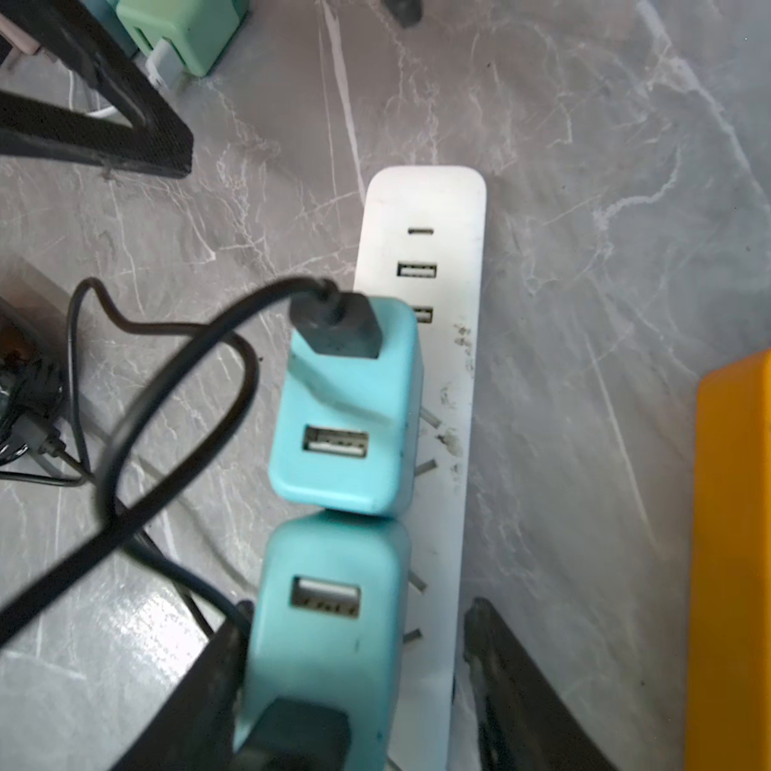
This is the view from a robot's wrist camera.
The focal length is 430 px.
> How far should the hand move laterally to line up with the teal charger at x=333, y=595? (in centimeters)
0.6 cm to the left
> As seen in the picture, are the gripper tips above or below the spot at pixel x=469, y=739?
above
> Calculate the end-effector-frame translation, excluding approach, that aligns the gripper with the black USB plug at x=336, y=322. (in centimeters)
0.6 cm to the left; 6.1 cm up
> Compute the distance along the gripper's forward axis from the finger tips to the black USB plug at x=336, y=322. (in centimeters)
about 1.2 cm
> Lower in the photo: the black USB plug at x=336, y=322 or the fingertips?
the fingertips
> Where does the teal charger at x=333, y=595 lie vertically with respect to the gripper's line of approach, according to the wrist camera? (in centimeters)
2.0 cm up
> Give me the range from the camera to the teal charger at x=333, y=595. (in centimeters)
about 7.9 cm
